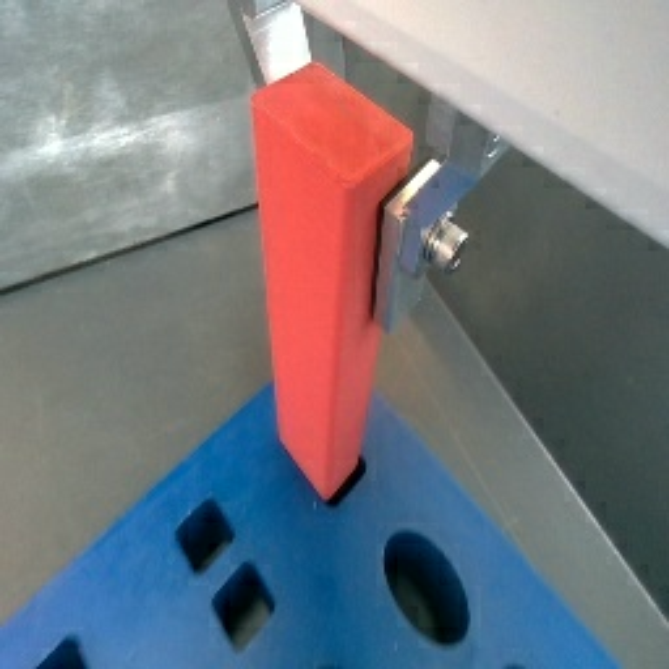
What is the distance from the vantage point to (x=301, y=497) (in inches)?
8.40

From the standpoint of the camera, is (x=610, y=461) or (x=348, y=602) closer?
(x=348, y=602)

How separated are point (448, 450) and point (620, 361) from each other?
113mm

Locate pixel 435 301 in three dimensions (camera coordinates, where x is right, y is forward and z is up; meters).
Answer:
(0.094, 0.356, 0.021)

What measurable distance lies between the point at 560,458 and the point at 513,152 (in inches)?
6.48

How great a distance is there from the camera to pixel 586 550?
10.05 inches

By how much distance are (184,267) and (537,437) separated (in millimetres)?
306

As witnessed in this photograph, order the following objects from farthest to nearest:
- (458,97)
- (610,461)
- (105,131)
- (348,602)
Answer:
(105,131), (610,461), (348,602), (458,97)

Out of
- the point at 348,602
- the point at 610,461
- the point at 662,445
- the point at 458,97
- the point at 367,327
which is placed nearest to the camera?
the point at 458,97

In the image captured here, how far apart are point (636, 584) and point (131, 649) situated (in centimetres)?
28.3

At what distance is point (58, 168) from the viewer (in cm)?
34.7

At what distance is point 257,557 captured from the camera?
19.7 cm

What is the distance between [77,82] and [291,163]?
13.47 inches

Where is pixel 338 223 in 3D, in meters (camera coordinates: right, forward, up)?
(0.003, 0.107, 0.022)

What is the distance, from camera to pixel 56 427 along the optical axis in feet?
0.926

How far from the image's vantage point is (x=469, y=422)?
0.980 ft

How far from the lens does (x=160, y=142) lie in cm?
37.5

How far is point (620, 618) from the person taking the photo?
0.237 m

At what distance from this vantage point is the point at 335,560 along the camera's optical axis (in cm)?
19.8

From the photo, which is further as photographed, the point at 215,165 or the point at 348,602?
the point at 215,165

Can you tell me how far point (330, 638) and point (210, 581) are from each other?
0.059 meters

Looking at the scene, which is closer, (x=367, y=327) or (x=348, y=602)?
(x=367, y=327)

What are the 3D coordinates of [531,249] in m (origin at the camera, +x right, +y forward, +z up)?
(0.144, 0.284, 0.045)
